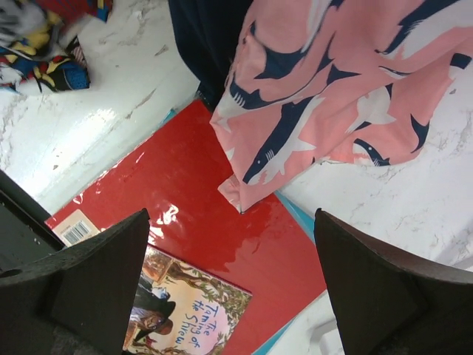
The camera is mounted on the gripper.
Input: Say the depth of the pink shark-print garment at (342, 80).
(1) 15.0cm
(2) 29.9cm
(3) 59.7cm
Output: 2
Input: How far does the hand need to go straight ahead to be even with the red book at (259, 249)?
(1) 9.3cm
(2) 3.0cm
(3) 5.2cm
(4) 1.7cm
Output: 1
Input: How far is it, along the gripper's heading, from the fingertips to the cloth at (37, 66)?
(1) 13.8cm
(2) 23.4cm
Output: 2
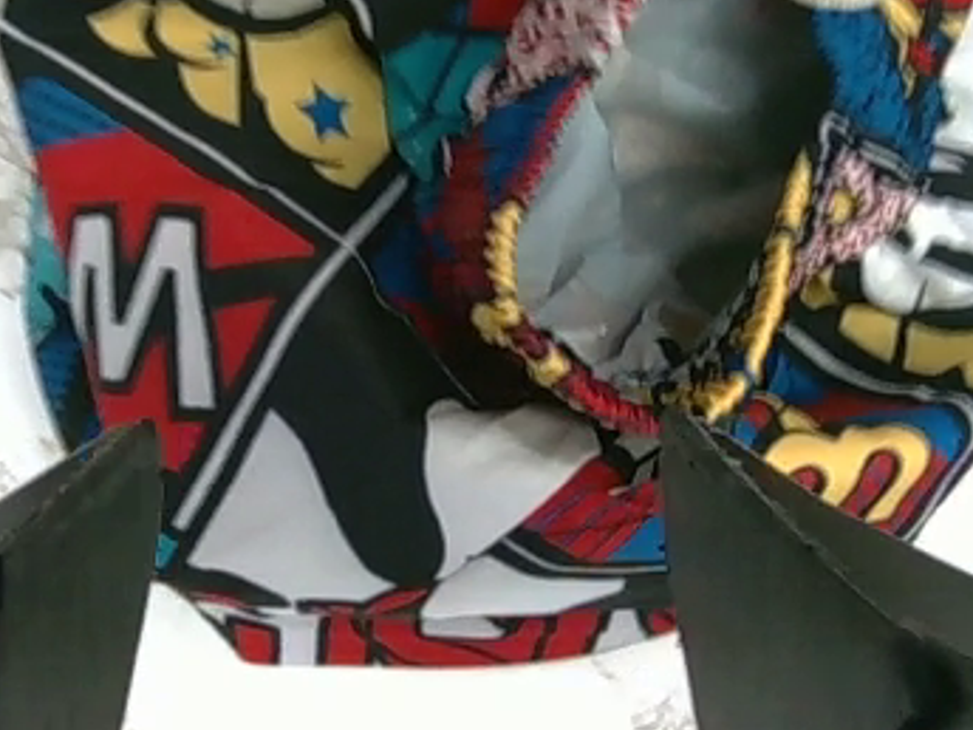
Input: Say the depth of the cloth at (496, 103).
(1) 42.3cm
(2) 19.7cm
Output: 2
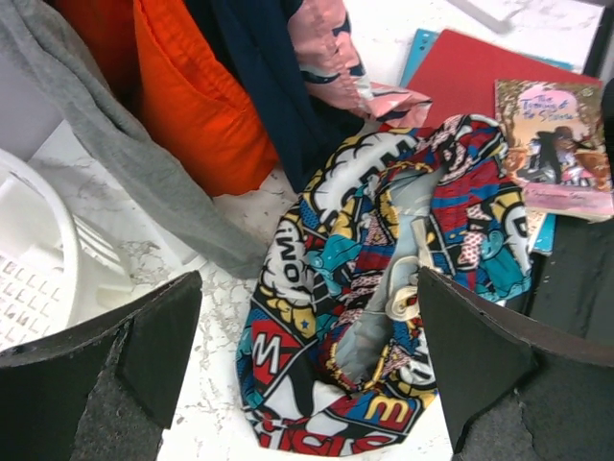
Input: Say the depth of the cloth at (308, 403).
(1) 63.4cm
(2) 35.9cm
Output: 2
